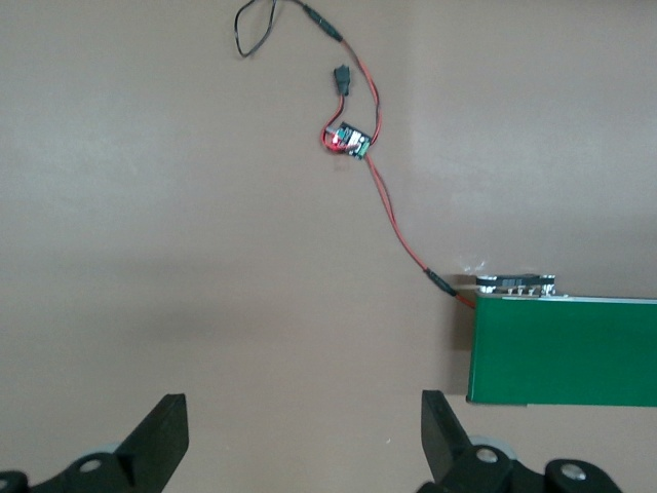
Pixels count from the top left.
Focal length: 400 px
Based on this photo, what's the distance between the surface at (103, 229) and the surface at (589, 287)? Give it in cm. About 73.2 cm
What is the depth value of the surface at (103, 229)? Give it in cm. About 57.5 cm
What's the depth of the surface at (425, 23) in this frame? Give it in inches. About 21.7 in
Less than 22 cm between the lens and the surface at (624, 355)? No
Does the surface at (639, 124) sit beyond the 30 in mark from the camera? No
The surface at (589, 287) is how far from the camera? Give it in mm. About 603 mm
